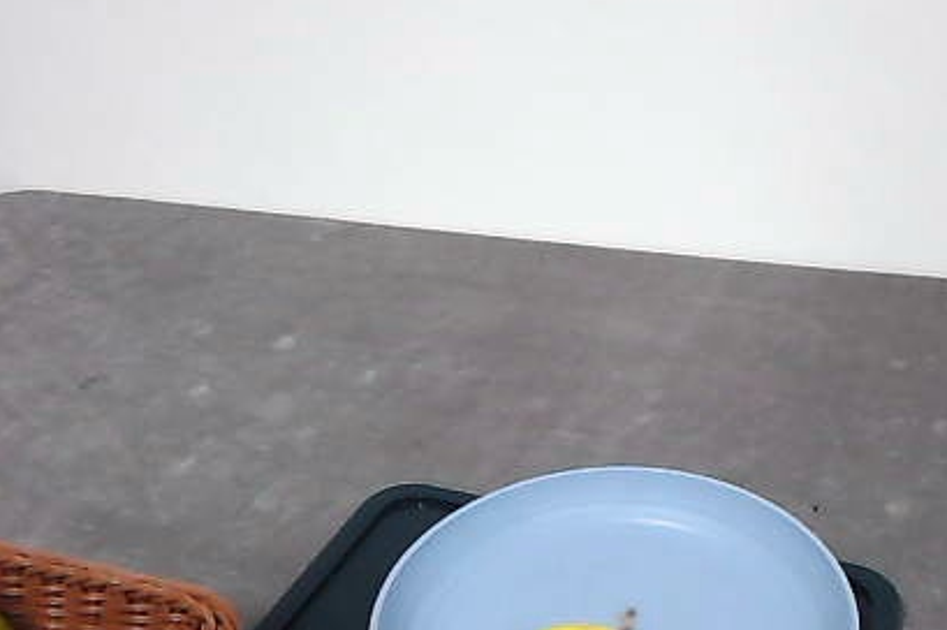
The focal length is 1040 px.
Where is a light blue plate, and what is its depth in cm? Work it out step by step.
Pixel: (735, 589)
Opposite edges: (371, 617), (855, 617)
Size in pixels = 855 - 371 = 484 px
Physical size ≈ 19.7 cm
Depth = focal length · physical size / size in pixels = 1040 · 19.7 / 484 = 42.3 cm
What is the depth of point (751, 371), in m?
0.647
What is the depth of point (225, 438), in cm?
60.4
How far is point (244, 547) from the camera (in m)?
0.522
